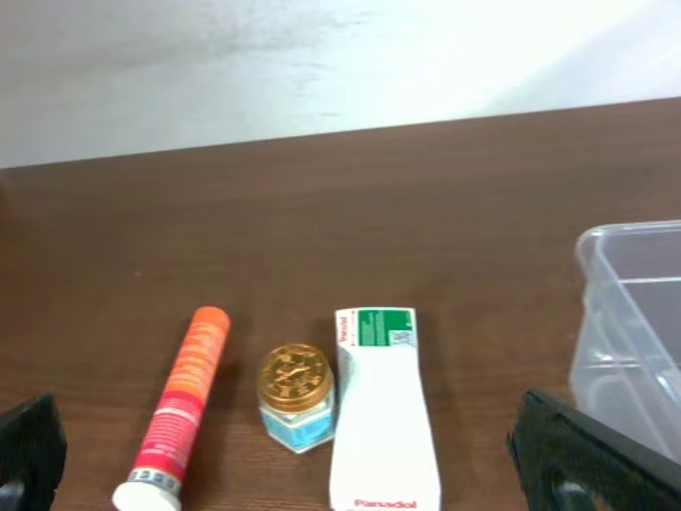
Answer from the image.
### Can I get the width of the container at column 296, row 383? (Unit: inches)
around 1.6in

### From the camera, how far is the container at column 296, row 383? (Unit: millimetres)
around 243mm

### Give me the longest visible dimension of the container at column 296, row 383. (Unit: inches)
around 2.4in

